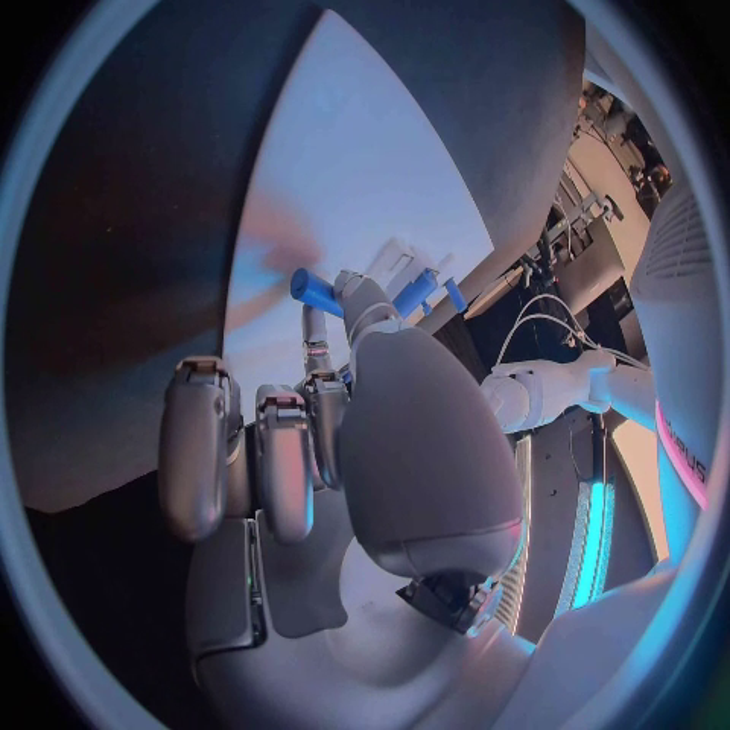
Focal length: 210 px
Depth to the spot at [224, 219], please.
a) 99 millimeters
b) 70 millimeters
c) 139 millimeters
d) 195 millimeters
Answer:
b
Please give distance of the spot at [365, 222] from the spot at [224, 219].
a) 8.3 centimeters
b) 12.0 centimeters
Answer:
a
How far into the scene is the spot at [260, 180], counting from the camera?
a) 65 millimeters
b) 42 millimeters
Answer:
a
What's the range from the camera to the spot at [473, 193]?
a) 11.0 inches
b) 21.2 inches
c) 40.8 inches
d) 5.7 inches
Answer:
d
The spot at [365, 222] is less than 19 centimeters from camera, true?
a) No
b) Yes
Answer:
b
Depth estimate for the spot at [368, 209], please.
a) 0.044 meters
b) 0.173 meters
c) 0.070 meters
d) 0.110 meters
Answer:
d
